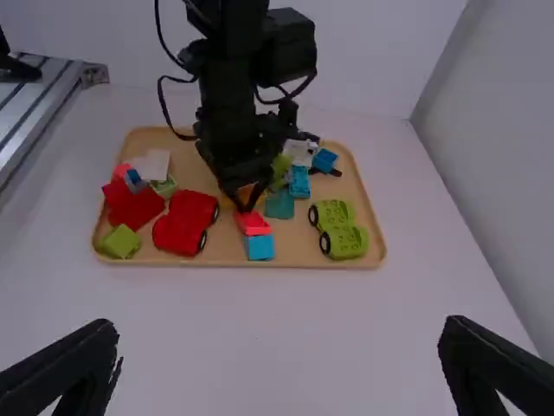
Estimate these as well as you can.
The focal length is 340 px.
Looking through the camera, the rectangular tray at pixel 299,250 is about 45.2 cm away.
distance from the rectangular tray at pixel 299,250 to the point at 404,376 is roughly 18.9 cm
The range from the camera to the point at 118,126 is 56.5 cm.
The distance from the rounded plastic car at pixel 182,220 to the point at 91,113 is 31.0 cm.
